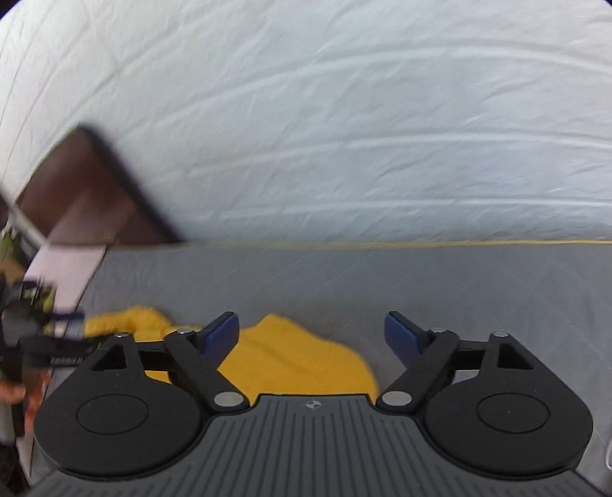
1. the camera and the point at (269, 388) more than 0.1 metres apart?
Yes.
2. I need to know which of the point at (74, 263) and the grey sheet located at (383, 283) is farther from the camera.
point at (74, 263)
3. how far apart the point at (74, 263) and the grey sheet located at (383, 283)
I need it in metres. Digits only.
0.689
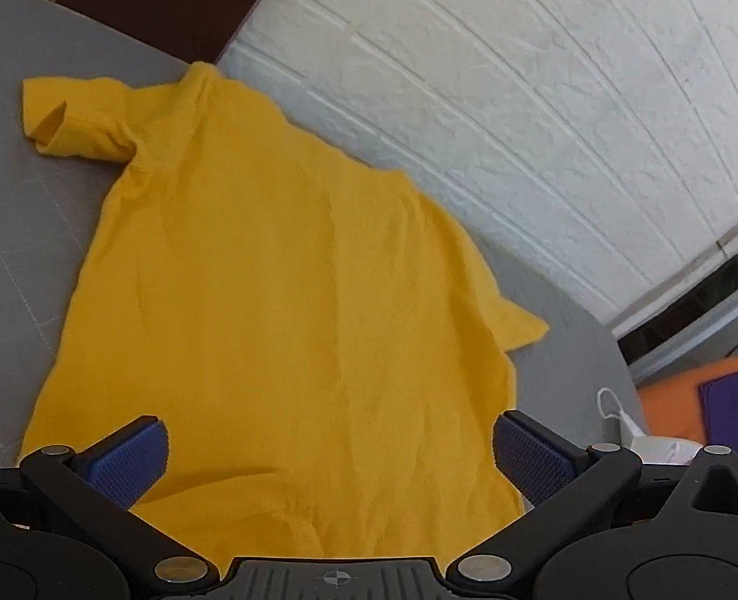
4. the camera and the yellow short-sleeved cotton shirt located at (271, 269) more than 0.2 metres apart?
Yes.
5. I need to know which of the point at (221, 481) and the point at (439, 245) is farther from the camera.
point at (439, 245)
6. how far apart the white brick wall located at (554, 34) and the yellow short-sleeved cotton shirt located at (271, 269)
I need it in metres. Digits only.
0.398
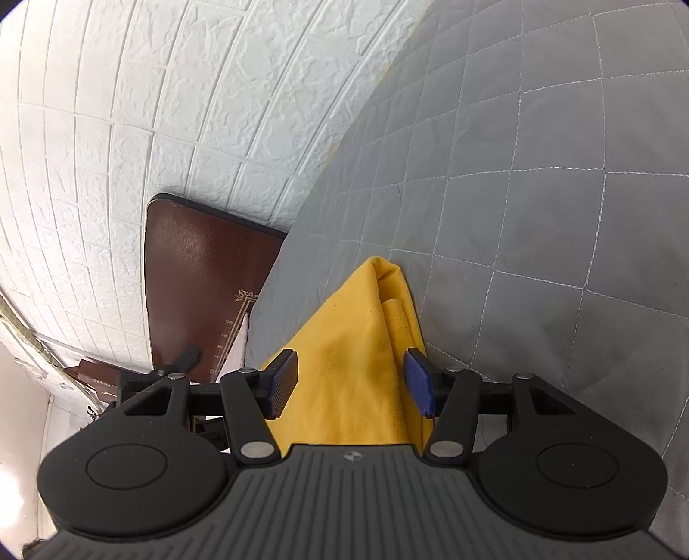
7. the camera and the dark brown wooden board located at (193, 275) more than 0.28 metres apart?
Yes.
8. I need to know which of the white brick-pattern wall located at (150, 107) and the grey quilted bed cover located at (538, 206) is farther from the camera.
white brick-pattern wall
9. how far apart the dark brown wooden board located at (193, 275) and the white brick-pattern wall located at (150, 107)
I need it in metres. Digits only.
0.330
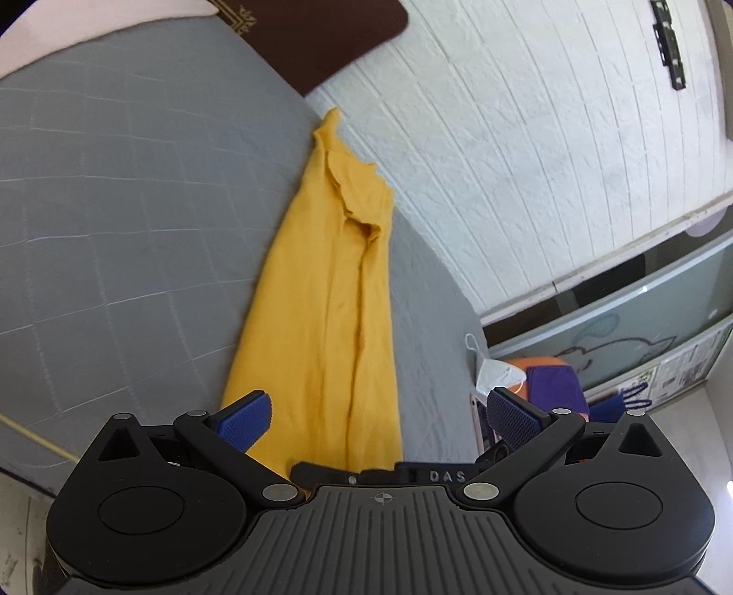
10. the camera and the point at (267, 443) more than 0.3 metres apart?
No.
11. I need to know which of the point at (206, 427) and the white brick wall located at (527, 160) is farther from the camera.
white brick wall located at (527, 160)
12. how far apart the grey quilted bed located at (115, 206) and the white brick wall located at (527, 160)
I need it in metres. Digits only.
0.734
